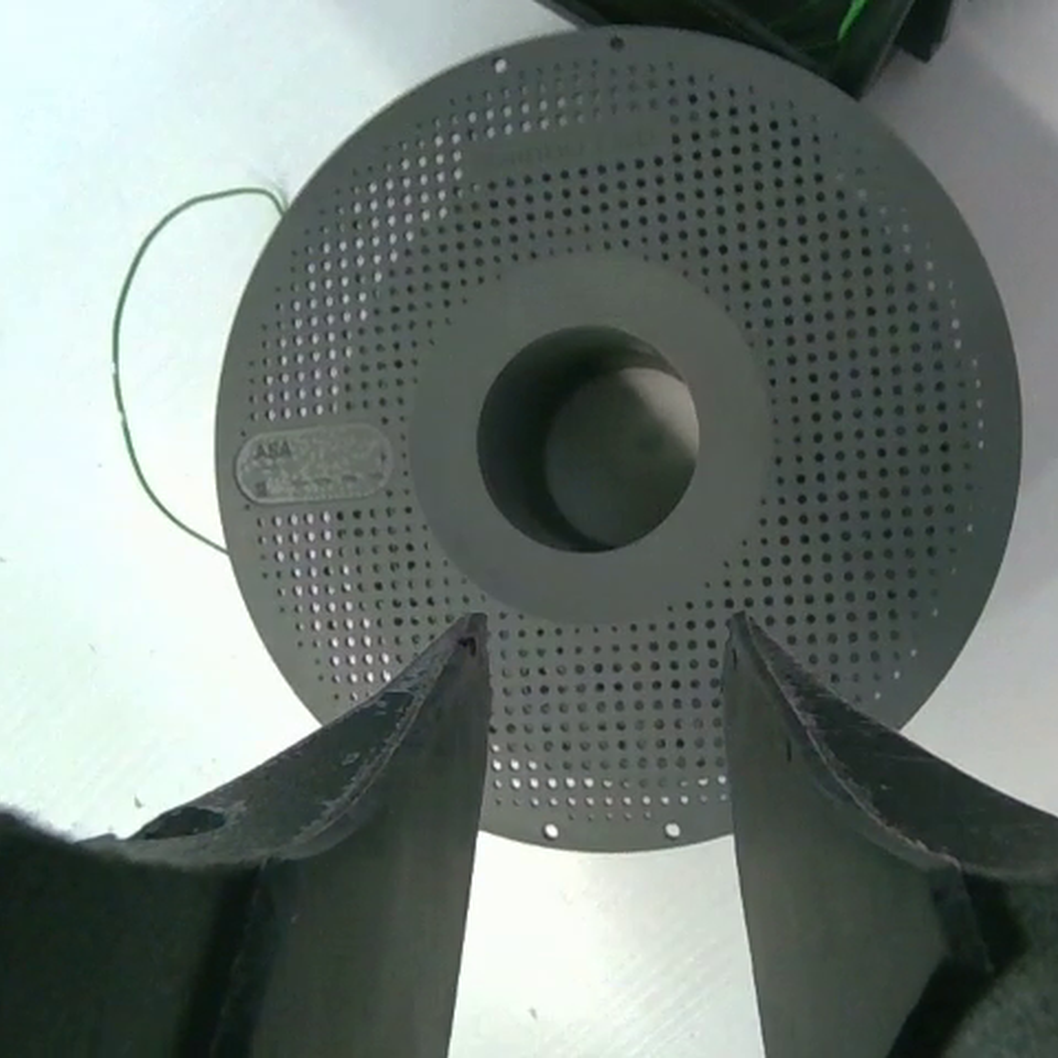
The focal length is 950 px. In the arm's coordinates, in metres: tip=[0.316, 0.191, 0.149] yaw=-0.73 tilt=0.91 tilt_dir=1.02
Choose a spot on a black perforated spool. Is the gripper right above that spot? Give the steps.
Black perforated spool: at (631, 181)
Spot straight below the gripper: (679, 600)
Offset right in the image ≈ -0.012 m
Offset up in the image ≈ 0.098 m
Image right, in the arm's axes = (cos(yaw), sin(yaw)) = (cos(-0.73), sin(-0.73)) = (0.745, -0.667)
Image up, in the arm's axes = (-sin(yaw), cos(yaw)) = (0.667, 0.745)
Move = offset right × image right + offset up × image up = -0.012 × (0.745, -0.667) + 0.098 × (0.667, 0.745) = (0.056, 0.081) m
Target = tip + move = (0.316, 0.191) + (0.056, 0.081) = (0.372, 0.272) m
Distance to move = √(0.056² + 0.081²) = 0.098 m
Lined up (within 0.02 m)? 0.098 ≥ 0.02, so no
